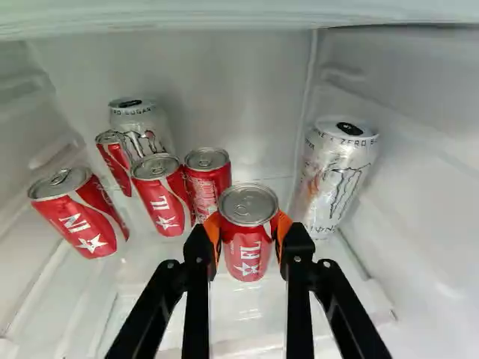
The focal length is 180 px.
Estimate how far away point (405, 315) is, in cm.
16.5
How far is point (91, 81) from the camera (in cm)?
24.4
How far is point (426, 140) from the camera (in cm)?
13.5
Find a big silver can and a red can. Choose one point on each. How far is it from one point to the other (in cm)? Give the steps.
Big silver can: at (340, 152), depth ≈ 15.2 cm
Red can: at (72, 200), depth ≈ 17.2 cm
Gap across the image ≈ 25.4 cm
Depth gap = 17.2 − 15.2 = 2.0 cm
Straight-line distance = √(gap across the image² + depth gap²) = √(25.4² + 2.0²) = 25.5 cm
